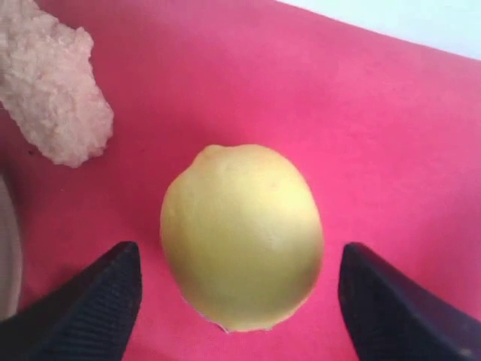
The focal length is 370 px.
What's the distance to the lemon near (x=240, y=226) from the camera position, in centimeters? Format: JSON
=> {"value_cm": 10.8}
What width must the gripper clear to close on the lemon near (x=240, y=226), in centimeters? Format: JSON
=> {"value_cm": 5.5}
